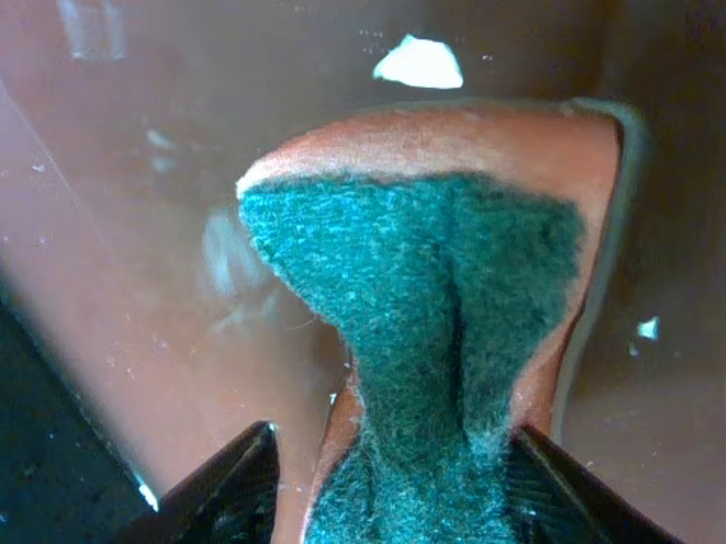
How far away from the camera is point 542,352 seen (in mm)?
74

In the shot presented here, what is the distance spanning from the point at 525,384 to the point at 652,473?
5.1 cm

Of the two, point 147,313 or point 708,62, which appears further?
point 147,313

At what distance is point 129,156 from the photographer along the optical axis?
0.10 metres

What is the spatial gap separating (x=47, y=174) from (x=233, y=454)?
72 millimetres

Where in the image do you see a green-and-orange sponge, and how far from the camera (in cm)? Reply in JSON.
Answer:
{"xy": [425, 287], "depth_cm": 7.3}

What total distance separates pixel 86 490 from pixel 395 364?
0.355 feet

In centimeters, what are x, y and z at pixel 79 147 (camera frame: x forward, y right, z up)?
(10.0, -5.6, 2.5)

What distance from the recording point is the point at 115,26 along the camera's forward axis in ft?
0.29

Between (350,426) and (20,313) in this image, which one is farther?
(20,313)

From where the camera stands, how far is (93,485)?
0.452 feet

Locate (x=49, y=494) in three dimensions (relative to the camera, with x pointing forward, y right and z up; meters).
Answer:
(0.128, -0.080, -0.057)

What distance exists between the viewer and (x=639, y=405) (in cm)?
9.5

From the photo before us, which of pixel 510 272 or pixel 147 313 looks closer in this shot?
pixel 510 272

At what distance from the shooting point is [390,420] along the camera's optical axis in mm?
83

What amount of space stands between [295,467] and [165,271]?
0.202ft

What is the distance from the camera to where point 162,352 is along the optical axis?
0.12m

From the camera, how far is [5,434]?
123mm
